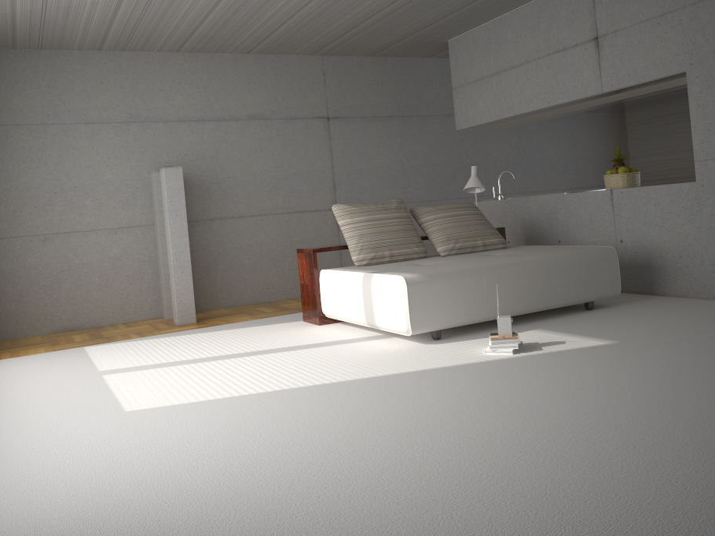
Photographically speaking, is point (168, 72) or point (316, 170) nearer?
point (168, 72)

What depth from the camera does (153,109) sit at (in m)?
8.04

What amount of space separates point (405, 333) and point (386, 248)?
1433 mm

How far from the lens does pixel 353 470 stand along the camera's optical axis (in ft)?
9.16

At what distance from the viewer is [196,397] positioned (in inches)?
165

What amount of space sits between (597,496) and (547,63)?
584cm

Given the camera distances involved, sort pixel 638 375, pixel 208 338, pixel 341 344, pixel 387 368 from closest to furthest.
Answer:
pixel 638 375, pixel 387 368, pixel 341 344, pixel 208 338

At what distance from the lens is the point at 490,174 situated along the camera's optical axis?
1024cm

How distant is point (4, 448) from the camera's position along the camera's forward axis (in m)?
3.53

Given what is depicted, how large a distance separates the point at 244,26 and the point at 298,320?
323 centimetres

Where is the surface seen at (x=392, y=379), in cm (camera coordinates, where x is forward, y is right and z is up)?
(417, 21, -66)

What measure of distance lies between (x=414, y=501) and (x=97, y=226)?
6.36m

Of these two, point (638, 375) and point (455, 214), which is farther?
point (455, 214)

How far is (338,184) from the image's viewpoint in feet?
30.0

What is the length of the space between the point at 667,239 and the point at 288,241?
4532 millimetres

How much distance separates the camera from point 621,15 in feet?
20.7

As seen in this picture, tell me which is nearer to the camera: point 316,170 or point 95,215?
point 95,215

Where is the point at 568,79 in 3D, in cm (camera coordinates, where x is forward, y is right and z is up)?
(701, 218, 195)

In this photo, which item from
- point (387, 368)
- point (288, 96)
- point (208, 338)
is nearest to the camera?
point (387, 368)

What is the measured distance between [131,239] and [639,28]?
583 centimetres

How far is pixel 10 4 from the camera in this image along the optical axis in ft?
19.6

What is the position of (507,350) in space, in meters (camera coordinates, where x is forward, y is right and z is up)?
(4.55, 0.98, -0.54)

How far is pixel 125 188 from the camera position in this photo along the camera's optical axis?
7.94 metres
